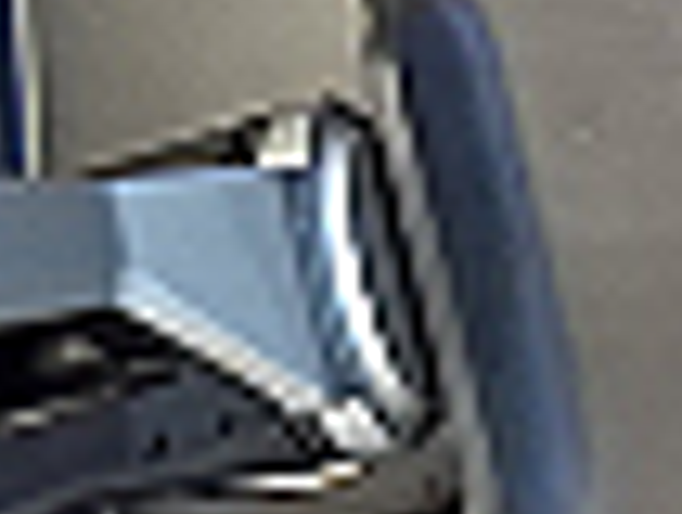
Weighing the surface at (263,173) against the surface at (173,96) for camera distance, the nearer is the surface at (263,173).
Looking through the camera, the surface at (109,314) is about 302mm away.
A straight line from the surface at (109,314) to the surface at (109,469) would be 44mm long.
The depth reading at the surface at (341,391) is 343mm.
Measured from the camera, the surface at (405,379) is 358mm away.
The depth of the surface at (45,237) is 252mm.
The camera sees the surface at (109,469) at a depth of 278mm.
